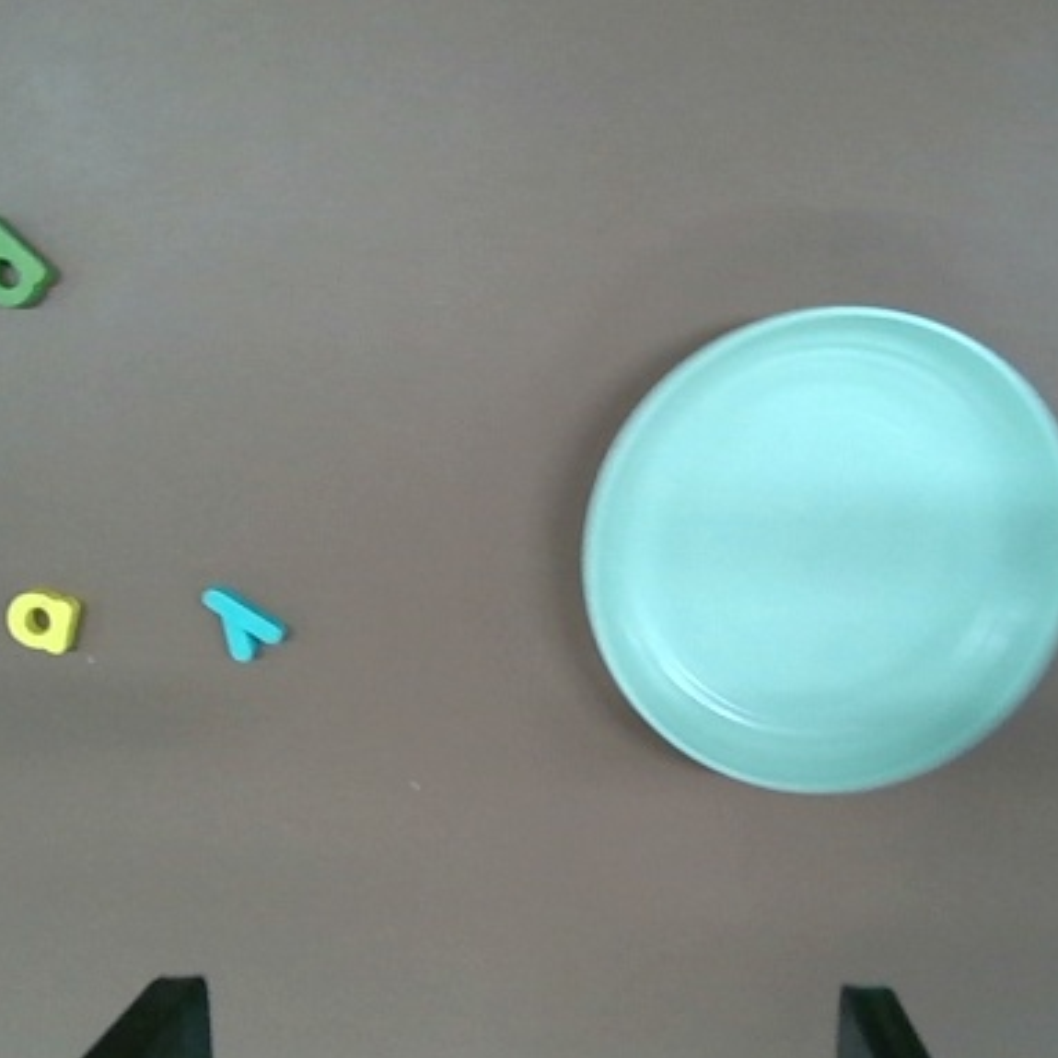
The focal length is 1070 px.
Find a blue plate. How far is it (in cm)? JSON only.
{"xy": [838, 534], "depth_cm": 44.2}
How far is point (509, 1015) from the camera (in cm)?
50.6
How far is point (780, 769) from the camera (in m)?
0.454
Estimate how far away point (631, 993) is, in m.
0.504
